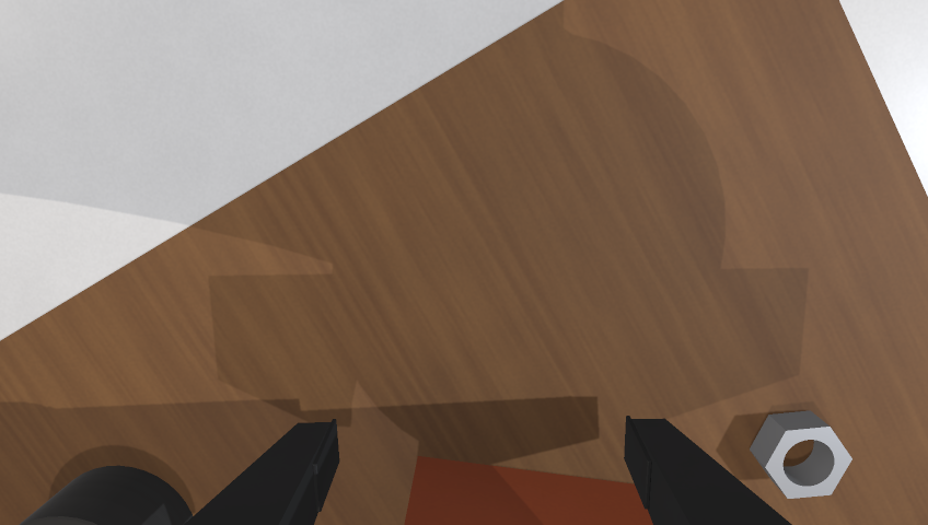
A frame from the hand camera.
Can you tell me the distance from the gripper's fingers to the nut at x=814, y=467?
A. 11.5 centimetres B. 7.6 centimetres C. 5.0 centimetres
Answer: B.
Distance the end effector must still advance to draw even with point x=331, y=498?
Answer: 1.0 centimetres
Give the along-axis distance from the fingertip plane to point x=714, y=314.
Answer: 1.3 centimetres
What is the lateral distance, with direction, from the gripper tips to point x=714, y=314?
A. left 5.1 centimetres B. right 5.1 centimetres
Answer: B.
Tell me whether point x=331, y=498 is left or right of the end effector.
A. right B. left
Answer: B.
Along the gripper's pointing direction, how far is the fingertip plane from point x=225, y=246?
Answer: 1.4 centimetres
